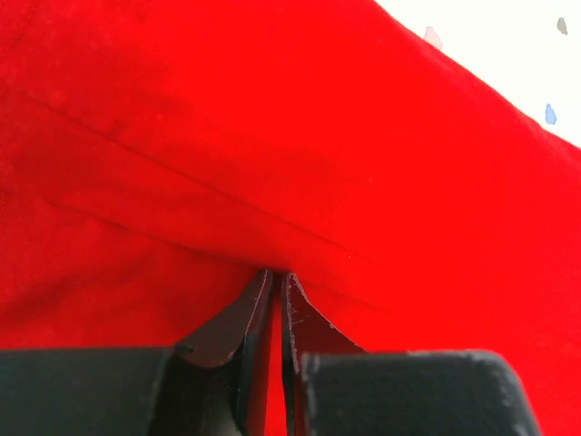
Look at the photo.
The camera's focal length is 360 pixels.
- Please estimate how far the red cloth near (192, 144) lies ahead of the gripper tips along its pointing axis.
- About 2.1 centimetres
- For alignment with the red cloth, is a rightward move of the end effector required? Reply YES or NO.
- NO
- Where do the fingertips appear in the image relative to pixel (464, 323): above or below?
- Above
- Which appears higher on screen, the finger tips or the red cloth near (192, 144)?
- The red cloth near (192, 144)
